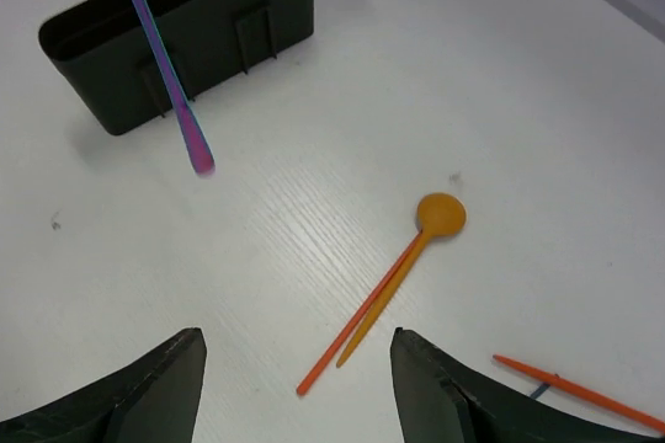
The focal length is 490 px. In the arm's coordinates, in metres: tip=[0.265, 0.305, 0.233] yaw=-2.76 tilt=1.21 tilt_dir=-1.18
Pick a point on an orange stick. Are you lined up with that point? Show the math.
Orange stick: at (335, 346)
Where the gripper would land if lowered vertically: (310, 404)
Offset right in the picture ≈ 0.021 m
Offset up in the picture ≈ 0.043 m
Picture right, in the arm's axes = (cos(yaw), sin(yaw)) = (cos(-2.76), sin(-2.76)) = (-0.928, -0.372)
Picture up, in the arm's axes = (-sin(yaw), cos(yaw)) = (0.372, -0.928)
Move = offset right × picture right + offset up × picture up = 0.021 × (-0.928, -0.372) + 0.043 × (0.372, -0.928) = (-0.003, -0.048) m
Target = tip + move = (0.265, 0.305) + (-0.003, -0.048) = (0.262, 0.257) m
Distance to move = √((-0.003)² + (-0.048)²) = 0.048 m
Lined up (within 0.02 m)? 0.048 ≥ 0.02, so no
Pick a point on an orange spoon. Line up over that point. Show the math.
Orange spoon: at (441, 213)
Where the gripper would land if lowered vertically: (310, 404)
Offset right in the picture ≈ 0.112 m
Offset up in the picture ≈ 0.153 m
Picture right, in the arm's axes = (cos(yaw), sin(yaw)) = (cos(-2.76), sin(-2.76)) = (-0.928, -0.372)
Picture up, in the arm's axes = (-sin(yaw), cos(yaw)) = (0.372, -0.928)
Move = offset right × picture right + offset up × picture up = 0.112 × (-0.928, -0.372) + 0.153 × (0.372, -0.928) = (-0.047, -0.184) m
Target = tip + move = (0.265, 0.305) + (-0.047, -0.184) = (0.218, 0.121) m
Distance to move = √((-0.047)² + (-0.184)²) = 0.190 m
Already lined up (within 0.02 m)? 0.190 ≥ 0.02, so no
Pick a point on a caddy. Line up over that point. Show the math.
Caddy: at (262, 9)
Where the gripper would land if lowered vertically: (310, 404)
Offset right in the picture ≈ -0.035 m
Offset up in the picture ≈ 0.322 m
Picture right, in the arm's axes = (cos(yaw), sin(yaw)) = (cos(-2.76), sin(-2.76)) = (-0.928, -0.372)
Picture up, in the arm's axes = (-sin(yaw), cos(yaw)) = (0.372, -0.928)
Move = offset right × picture right + offset up × picture up = -0.035 × (-0.928, -0.372) + 0.322 × (0.372, -0.928) = (0.152, -0.286) m
Target = tip + move = (0.265, 0.305) + (0.152, -0.286) = (0.417, 0.019) m
Distance to move = √(0.152² + (-0.286)²) = 0.324 m
Already lined up (within 0.02 m)? 0.324 ≥ 0.02, so no
